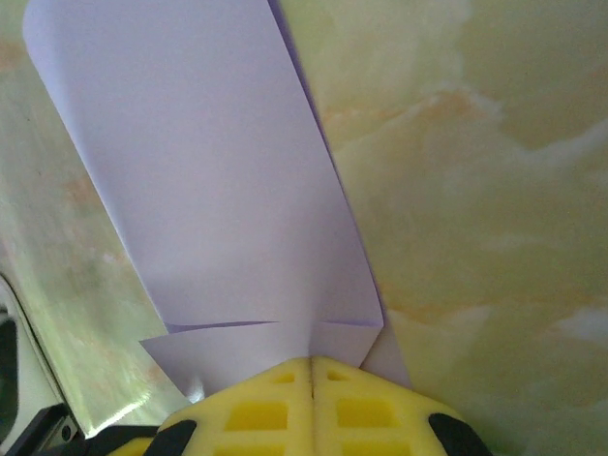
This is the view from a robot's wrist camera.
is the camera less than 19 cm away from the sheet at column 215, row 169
Yes

